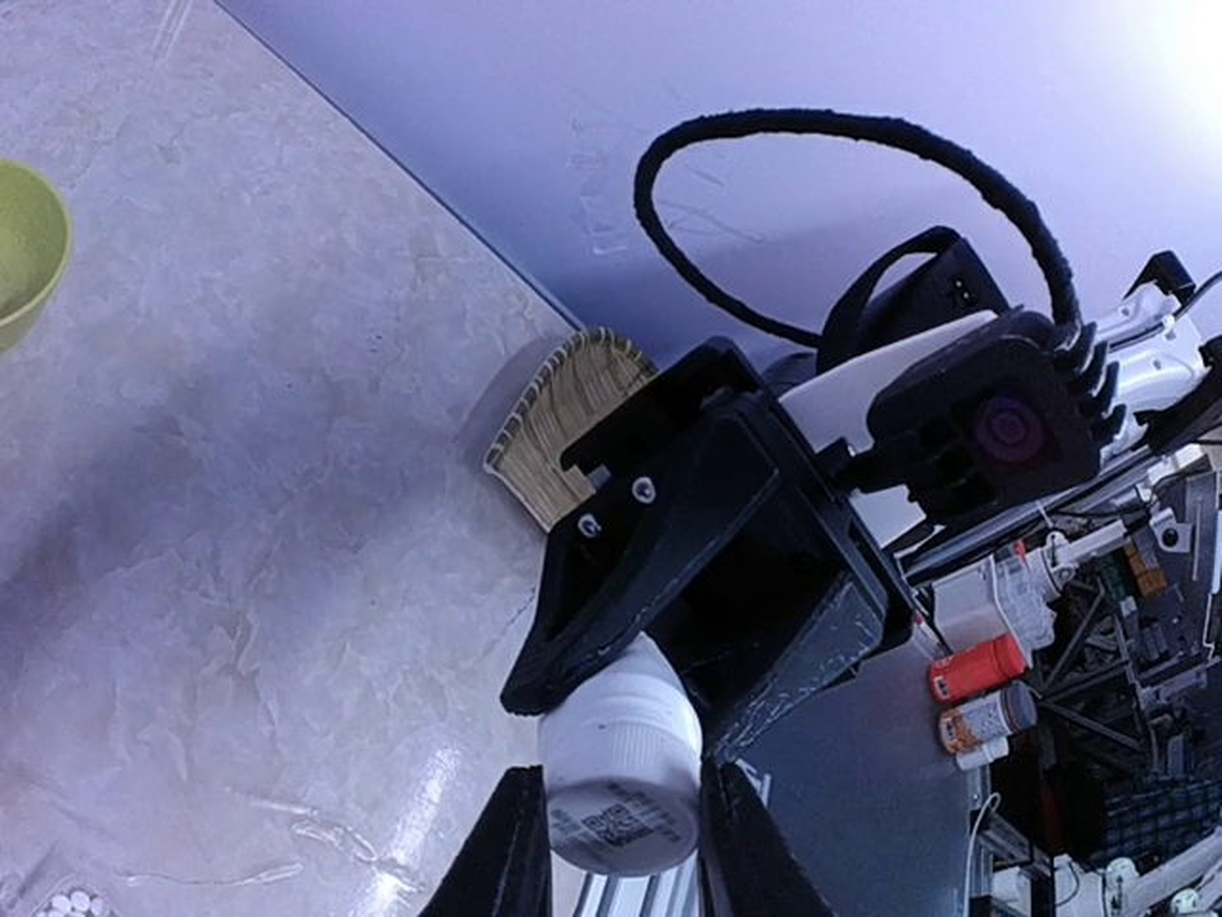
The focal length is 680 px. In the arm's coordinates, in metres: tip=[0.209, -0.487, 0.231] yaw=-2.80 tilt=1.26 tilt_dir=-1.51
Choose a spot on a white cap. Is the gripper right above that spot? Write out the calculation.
White cap: pixel (621, 746)
Going straight down, the gripper lands at: (621, 793)
Offset right in the image ≈ -0.003 m
Offset up in the image ≈ 0.006 m
Image right, in the arm's axes = (cos(yaw), sin(yaw)) = (cos(-2.80), sin(-2.80)) = (-0.942, -0.335)
Image up, in the arm's axes = (-sin(yaw), cos(yaw)) = (0.335, -0.942)
Move = offset right × image right + offset up × image up = -0.003 × (-0.942, -0.335) + 0.006 × (0.335, -0.942) = (0.005, -0.005) m
New position = tip + move = (0.209, -0.487) + (0.005, -0.005) = (0.214, -0.492) m
Length of the move = √(0.005² + (-0.005)²) = 0.007 m
Lined up (within 0.02 m)? 0.007 < 0.02, so yes
